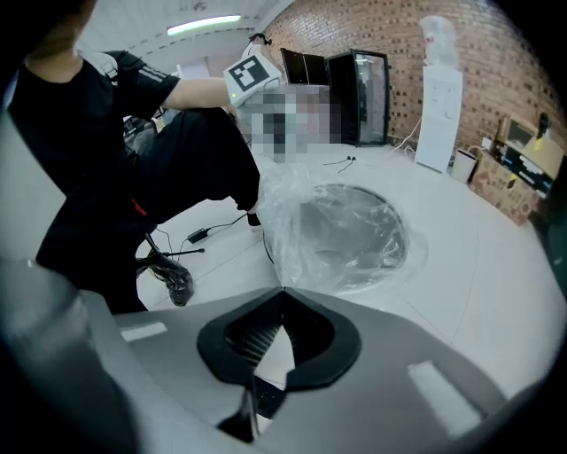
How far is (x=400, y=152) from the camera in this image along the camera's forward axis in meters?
1.05

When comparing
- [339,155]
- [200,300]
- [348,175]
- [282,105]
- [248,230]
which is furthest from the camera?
[339,155]

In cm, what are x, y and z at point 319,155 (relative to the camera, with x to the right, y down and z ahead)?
(36.5, -69.2, 127.2)

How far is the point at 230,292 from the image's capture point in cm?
46.4

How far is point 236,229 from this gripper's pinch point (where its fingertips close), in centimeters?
67.6

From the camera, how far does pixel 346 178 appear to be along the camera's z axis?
2.799ft

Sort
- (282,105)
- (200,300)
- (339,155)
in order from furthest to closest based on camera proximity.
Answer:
(339,155) → (200,300) → (282,105)

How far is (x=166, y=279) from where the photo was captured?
403 millimetres

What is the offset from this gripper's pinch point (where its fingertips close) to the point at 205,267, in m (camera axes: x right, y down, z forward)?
(-0.368, 0.162, 0.466)

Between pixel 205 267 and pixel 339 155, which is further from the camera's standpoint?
pixel 339 155

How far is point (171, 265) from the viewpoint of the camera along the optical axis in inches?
16.27

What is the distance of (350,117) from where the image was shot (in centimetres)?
119.4

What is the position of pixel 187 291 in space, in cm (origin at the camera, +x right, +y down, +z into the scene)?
(-38.8, 27.6, 43.3)

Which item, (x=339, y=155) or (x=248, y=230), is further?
(x=339, y=155)

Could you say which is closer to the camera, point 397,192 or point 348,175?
point 397,192

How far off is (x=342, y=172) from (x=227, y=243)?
917 mm

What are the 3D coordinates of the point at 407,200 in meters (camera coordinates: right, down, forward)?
(0.682, -0.121, 0.581)

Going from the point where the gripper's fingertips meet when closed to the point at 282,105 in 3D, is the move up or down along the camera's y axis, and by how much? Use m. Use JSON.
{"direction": "up", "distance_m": 0.251}

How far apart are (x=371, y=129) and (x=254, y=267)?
1.78 metres

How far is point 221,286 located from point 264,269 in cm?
19.8

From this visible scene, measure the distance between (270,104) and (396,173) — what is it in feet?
3.50

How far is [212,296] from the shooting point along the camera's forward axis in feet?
1.51

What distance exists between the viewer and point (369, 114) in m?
1.06

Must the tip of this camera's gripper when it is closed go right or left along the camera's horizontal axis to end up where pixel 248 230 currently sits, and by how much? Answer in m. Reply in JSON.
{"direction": "left", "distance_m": 0.182}

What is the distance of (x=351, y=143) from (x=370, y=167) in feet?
2.33

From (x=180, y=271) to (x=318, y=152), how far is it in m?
1.57
